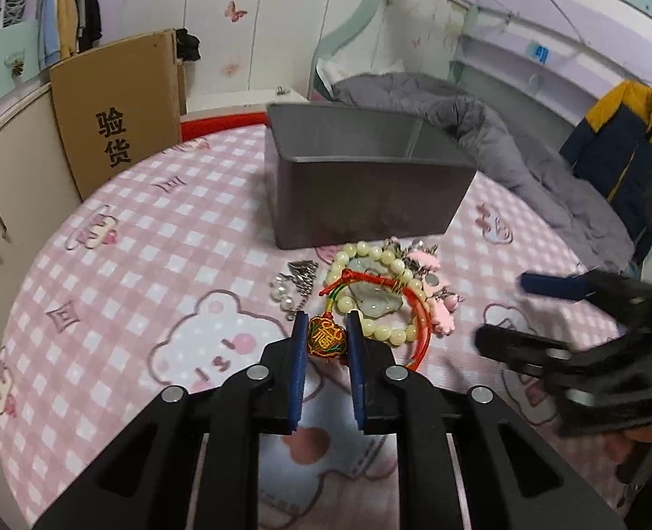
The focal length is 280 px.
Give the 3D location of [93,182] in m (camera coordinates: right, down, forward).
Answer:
(-0.858, -0.287, 0.731)

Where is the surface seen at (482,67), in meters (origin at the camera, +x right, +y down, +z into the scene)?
(1.136, -1.410, 1.410)

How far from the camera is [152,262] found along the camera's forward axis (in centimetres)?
15.8

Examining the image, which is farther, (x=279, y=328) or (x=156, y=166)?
(x=156, y=166)

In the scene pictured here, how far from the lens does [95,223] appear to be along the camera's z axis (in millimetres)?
168

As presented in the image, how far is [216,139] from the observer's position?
0.877ft

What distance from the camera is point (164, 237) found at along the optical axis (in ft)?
0.57

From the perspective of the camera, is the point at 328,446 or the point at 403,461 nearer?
the point at 403,461

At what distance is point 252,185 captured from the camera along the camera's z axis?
0.22m

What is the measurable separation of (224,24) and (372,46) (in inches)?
36.60

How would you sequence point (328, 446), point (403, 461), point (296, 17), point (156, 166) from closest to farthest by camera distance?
point (403, 461), point (328, 446), point (156, 166), point (296, 17)

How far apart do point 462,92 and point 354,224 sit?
1.68m

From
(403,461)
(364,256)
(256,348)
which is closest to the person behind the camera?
(403,461)

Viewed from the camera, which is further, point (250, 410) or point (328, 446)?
point (328, 446)

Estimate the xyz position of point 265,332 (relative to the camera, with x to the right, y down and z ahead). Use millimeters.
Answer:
(-32, 36, 144)

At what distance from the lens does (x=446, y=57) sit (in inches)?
60.76

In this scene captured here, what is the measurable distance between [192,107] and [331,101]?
2.392 feet

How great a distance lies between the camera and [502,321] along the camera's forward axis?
0.17 metres

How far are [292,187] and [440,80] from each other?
1751 millimetres

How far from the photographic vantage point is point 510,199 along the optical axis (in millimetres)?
290

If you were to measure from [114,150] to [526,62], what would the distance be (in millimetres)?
2234

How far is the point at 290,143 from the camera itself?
21.6 centimetres

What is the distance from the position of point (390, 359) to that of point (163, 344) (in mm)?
115
